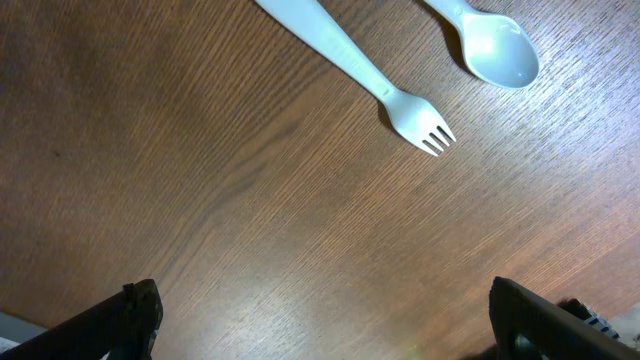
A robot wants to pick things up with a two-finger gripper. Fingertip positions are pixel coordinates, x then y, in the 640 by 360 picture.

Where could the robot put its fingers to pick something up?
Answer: [[387, 144], [438, 86]]

